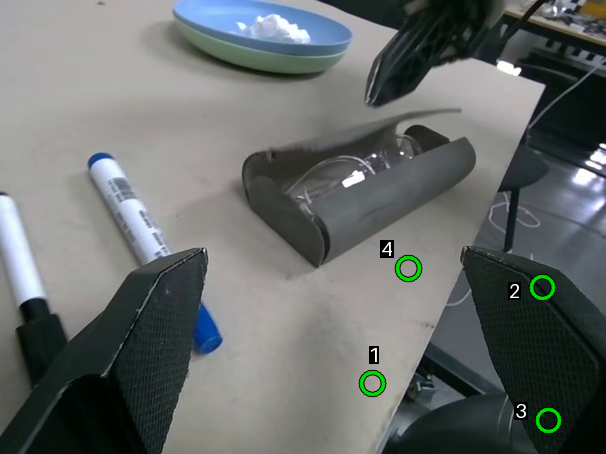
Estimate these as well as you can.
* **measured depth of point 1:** 4.6 inches
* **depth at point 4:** 6.4 inches
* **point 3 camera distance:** 2.6 inches
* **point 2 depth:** 2.7 inches
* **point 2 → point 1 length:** 2.5 inches
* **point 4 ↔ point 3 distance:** 3.8 inches
